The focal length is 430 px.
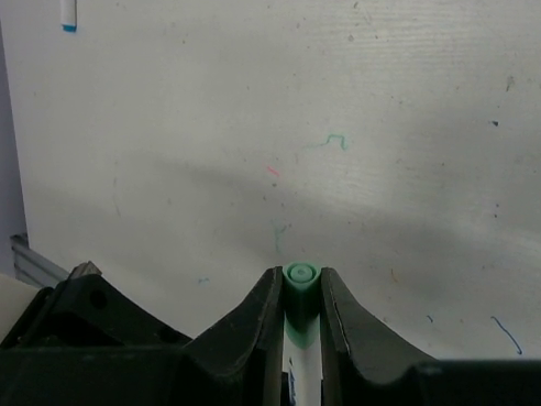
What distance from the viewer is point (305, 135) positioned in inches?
11.53

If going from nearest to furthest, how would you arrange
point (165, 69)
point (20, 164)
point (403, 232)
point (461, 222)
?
point (461, 222) → point (403, 232) → point (165, 69) → point (20, 164)

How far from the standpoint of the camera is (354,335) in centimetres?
8.7

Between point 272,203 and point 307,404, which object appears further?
point 272,203

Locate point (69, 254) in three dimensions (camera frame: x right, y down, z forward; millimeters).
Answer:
(-260, 67, 582)

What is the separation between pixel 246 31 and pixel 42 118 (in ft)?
1.203

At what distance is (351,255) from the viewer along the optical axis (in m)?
0.286

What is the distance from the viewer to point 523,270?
21.4cm

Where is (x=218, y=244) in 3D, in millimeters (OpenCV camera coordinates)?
(-44, 36, 377)

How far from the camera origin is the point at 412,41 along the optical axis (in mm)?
231

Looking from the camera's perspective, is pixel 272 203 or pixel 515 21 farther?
pixel 272 203

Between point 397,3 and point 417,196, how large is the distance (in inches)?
4.26

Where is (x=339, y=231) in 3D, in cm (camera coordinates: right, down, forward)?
(4.6, 1.9, 28.9)

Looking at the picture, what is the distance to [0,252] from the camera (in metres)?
0.701

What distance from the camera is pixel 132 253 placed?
475mm

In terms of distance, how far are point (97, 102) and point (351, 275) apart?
33.2cm

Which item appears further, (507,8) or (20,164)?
(20,164)

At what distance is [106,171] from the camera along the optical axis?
47.9 centimetres

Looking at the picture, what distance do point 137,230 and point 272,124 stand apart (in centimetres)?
22.0

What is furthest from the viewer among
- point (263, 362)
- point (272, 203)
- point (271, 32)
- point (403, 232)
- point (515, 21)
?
point (272, 203)

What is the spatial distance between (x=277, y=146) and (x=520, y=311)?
0.609 ft

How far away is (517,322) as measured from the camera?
221mm

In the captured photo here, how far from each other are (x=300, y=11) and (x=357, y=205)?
0.130m
